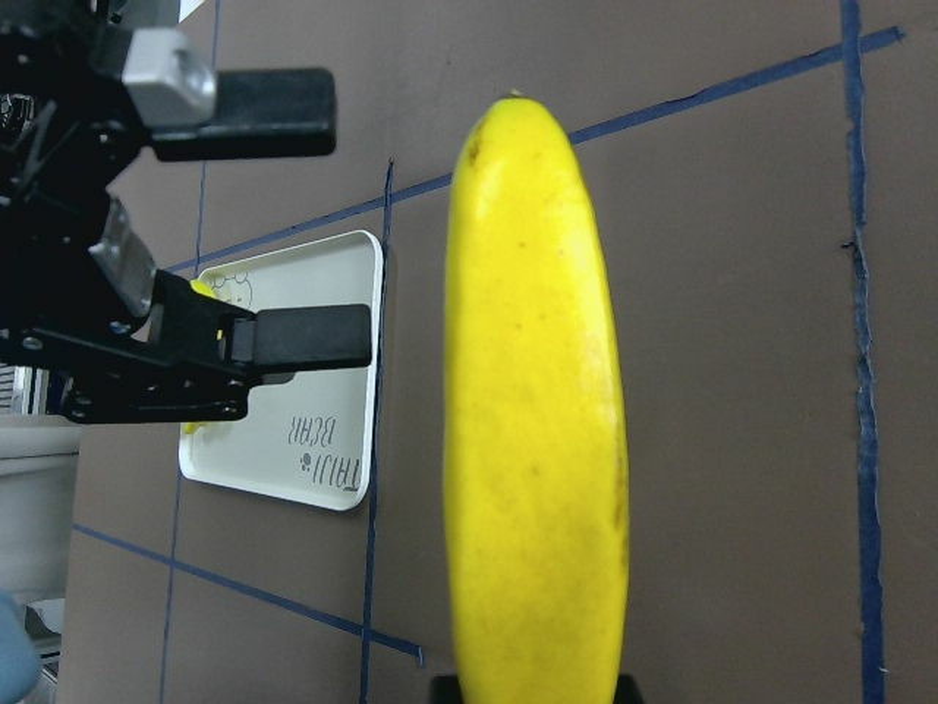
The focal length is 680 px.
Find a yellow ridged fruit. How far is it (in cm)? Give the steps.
Position in the image: (535, 480)
Endpoints: (446, 402), (622, 399)
Size in the image = sqrt((622 - 446)**2 + (402 - 399)**2) = 176 px
Real size ~ 3.3 cm
Distance from the camera = focal length * real size / size in the image = 680 * 3.3 / 176 = 12.8 cm
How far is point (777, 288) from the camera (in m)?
0.39
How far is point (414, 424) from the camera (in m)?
0.59
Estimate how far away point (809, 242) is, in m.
0.38
